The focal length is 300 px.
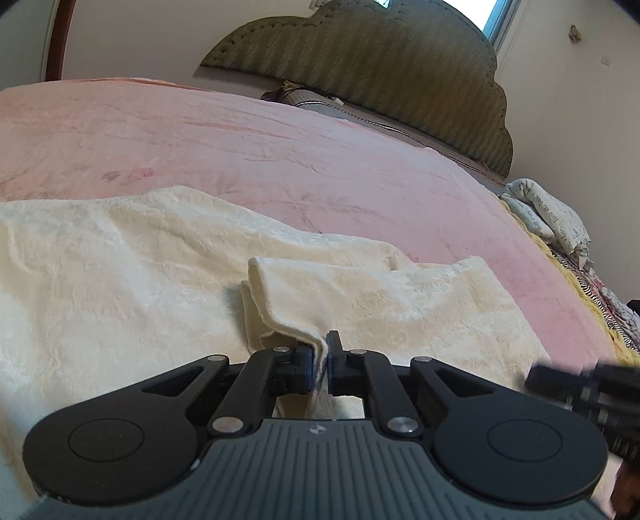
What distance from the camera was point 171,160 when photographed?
0.25 metres

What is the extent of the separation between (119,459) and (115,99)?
474mm

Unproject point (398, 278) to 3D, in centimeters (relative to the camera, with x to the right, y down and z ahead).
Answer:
(5.9, 0.7, 21.4)

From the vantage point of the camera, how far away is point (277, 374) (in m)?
0.10

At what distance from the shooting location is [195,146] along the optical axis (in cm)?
28.9

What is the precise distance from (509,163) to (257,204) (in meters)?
2.25

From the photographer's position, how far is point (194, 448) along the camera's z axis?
0.05 metres

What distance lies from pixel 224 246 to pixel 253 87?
1.26m

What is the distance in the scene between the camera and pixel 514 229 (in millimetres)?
545

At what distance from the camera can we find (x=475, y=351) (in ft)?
0.63

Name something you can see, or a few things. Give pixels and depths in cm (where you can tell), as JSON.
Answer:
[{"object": "cream pants", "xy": [119, 272], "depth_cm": 13.1}, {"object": "pink bedspread", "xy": [279, 152], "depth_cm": 35.1}, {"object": "bright window", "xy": [496, 20]}]

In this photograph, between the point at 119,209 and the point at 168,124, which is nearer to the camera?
the point at 119,209

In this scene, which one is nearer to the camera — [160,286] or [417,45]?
[160,286]

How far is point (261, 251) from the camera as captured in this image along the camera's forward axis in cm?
18.1

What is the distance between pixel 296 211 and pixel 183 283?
0.14 meters

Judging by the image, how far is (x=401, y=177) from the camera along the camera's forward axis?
0.45 metres

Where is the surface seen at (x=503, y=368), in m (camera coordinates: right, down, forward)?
(0.145, 0.078, 0.191)

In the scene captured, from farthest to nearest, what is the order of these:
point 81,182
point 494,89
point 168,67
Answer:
point 494,89
point 168,67
point 81,182
